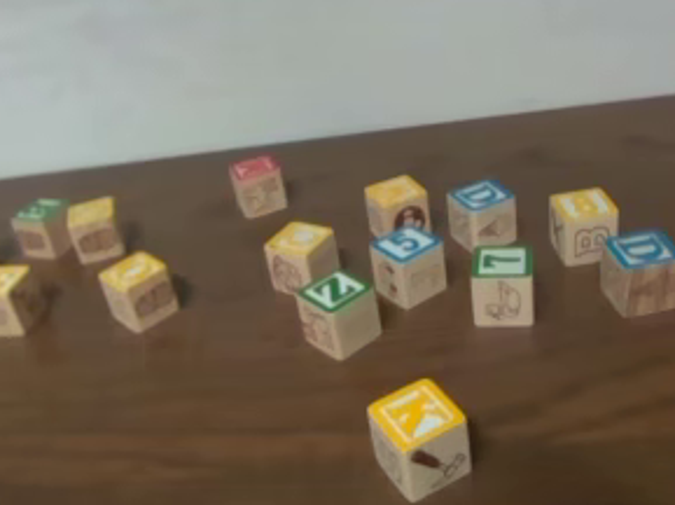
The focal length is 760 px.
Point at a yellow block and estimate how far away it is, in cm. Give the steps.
Pixel: (416, 436)
Edge pixels: (396, 392), (446, 484)
Span in the image = √((446 - 396)² + (484 - 392)²) = 105 px
Physical span ≈ 4.2 cm
Distance = focal length × physical span / span in the image = 760 × 4.2 / 105 = 30.4 cm
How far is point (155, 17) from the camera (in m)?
0.586
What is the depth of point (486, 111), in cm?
62.1
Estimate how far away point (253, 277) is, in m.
0.466
